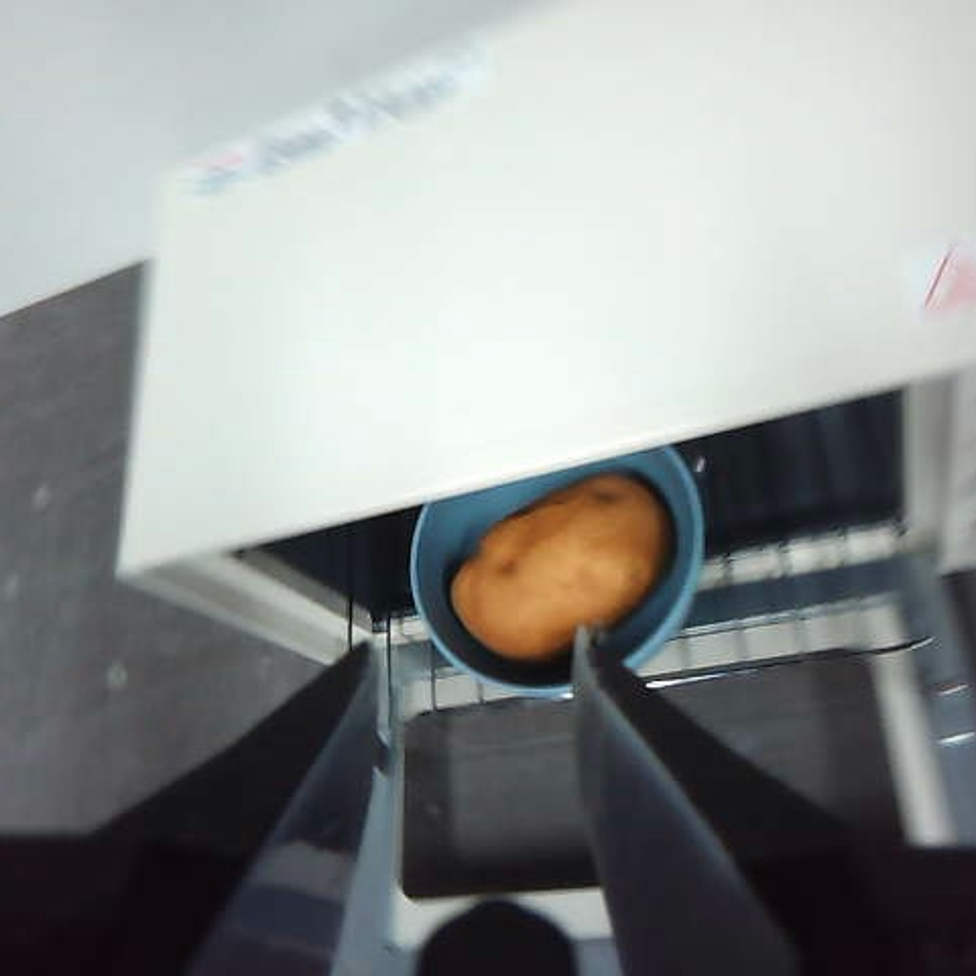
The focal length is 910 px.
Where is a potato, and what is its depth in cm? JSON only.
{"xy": [566, 564], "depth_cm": 34.6}
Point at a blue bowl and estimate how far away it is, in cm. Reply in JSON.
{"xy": [454, 523], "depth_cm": 37.9}
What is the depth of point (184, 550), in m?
0.338
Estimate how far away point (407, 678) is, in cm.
45.9
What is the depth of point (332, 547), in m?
0.434
